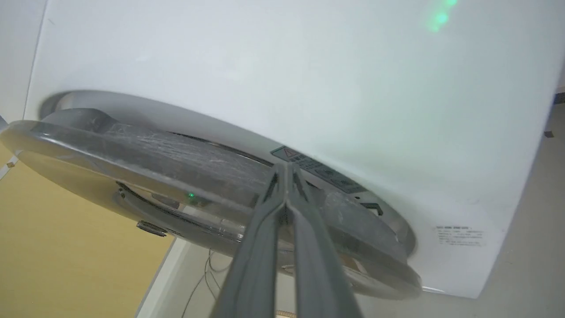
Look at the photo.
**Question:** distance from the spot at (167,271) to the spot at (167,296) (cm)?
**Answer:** 11.2 cm

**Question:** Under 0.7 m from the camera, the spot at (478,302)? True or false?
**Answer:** True

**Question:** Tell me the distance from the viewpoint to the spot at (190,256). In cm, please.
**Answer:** 108.2 cm

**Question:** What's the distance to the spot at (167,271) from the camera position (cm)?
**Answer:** 107.0 cm

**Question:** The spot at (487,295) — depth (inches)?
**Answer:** 17.3 in

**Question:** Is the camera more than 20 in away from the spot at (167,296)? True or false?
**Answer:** True

